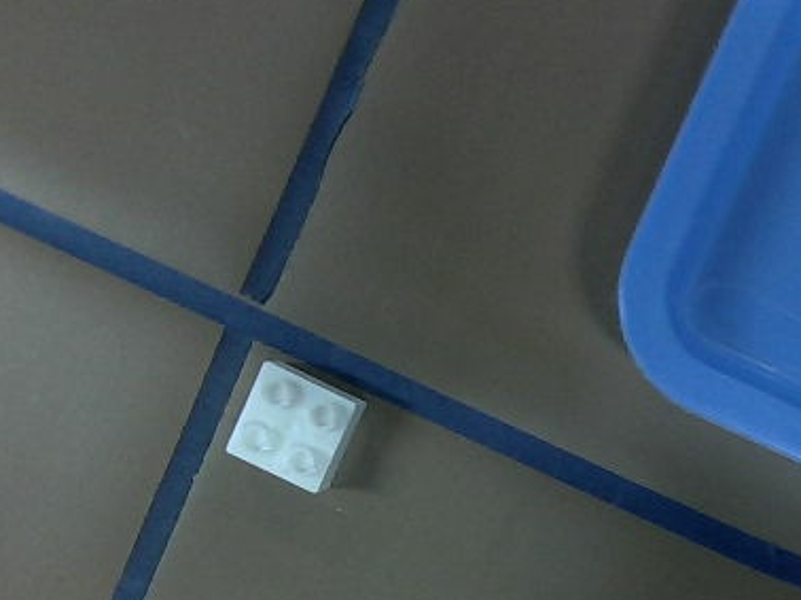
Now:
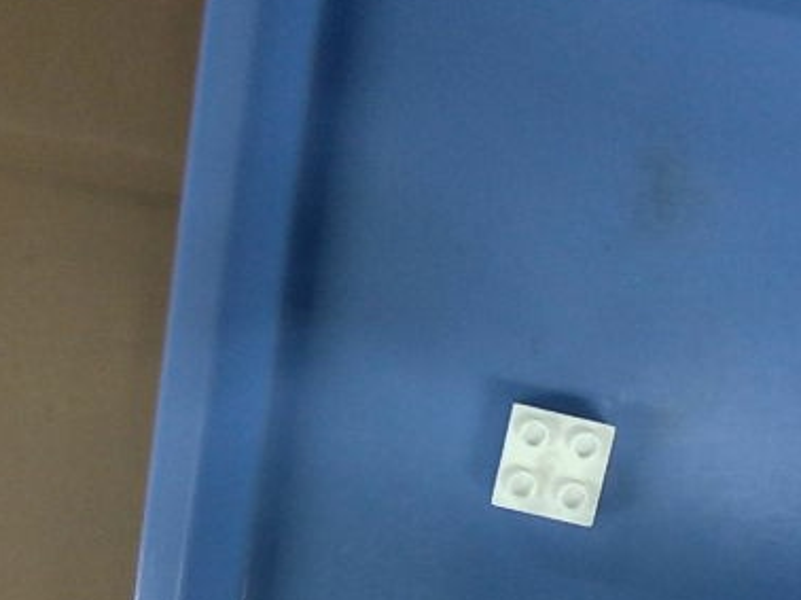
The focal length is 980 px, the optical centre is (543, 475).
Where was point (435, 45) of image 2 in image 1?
out of view
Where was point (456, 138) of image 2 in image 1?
out of view
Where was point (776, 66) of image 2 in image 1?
out of view
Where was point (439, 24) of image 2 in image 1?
out of view
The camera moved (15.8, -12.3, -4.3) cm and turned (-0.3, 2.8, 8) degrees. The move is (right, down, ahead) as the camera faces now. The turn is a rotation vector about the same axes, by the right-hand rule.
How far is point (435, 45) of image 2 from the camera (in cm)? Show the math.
Same point in image 1: out of view, so can't triangulate
Estimated depth ≈ 33.2 cm
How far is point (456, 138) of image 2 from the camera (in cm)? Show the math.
Same point in image 1: out of view, so can't triangulate
Estimated depth ≈ 33.6 cm
